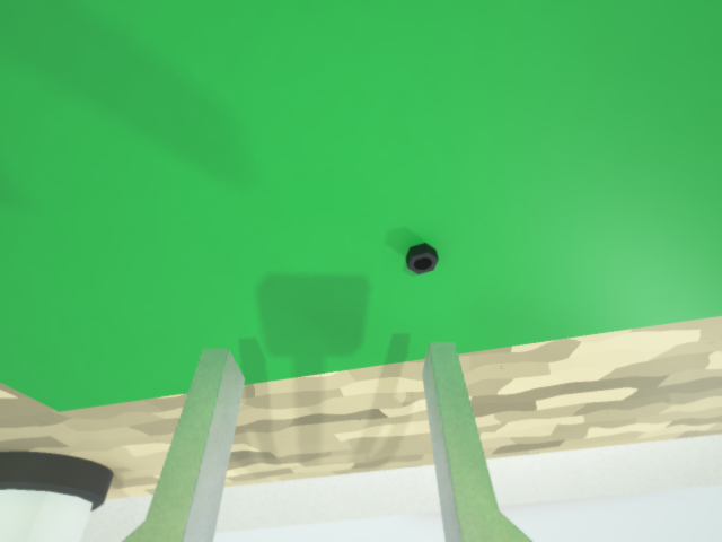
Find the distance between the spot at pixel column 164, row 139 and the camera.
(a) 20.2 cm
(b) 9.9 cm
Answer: (b) 9.9 cm
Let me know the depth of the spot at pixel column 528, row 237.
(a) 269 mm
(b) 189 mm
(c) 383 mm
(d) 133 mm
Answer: (d) 133 mm
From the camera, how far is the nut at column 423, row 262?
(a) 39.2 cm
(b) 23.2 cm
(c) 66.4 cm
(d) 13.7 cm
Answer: (d) 13.7 cm
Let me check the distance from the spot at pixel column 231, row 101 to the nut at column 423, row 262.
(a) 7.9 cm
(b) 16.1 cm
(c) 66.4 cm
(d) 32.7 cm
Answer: (a) 7.9 cm
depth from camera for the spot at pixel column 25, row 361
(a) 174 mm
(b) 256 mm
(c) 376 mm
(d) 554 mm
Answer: (a) 174 mm
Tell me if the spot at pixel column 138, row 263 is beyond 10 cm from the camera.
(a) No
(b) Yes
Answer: (b) Yes
